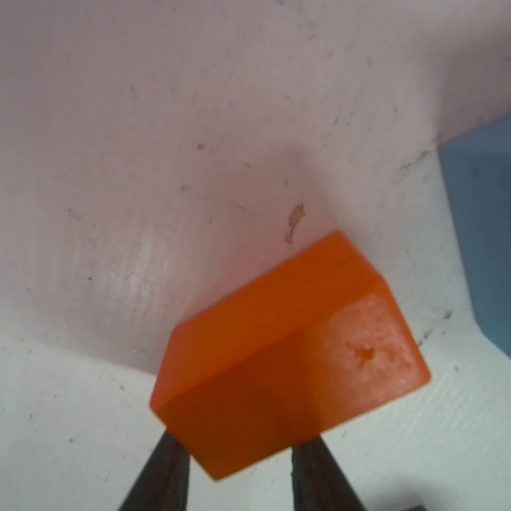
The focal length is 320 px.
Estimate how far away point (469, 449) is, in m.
0.117
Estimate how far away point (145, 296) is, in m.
0.098
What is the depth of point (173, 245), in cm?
9.2
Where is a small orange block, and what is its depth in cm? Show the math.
Pixel: (300, 353)
Edge pixels: (160, 418), (394, 301)
Size in the image = sqrt((394 - 160)**2 + (418 - 301)**2) = 262 px
Actual size ~ 6.0 cm
Distance from the camera = focal length * actual size / size in the image = 320 * 6.0 / 262 = 7.3 cm
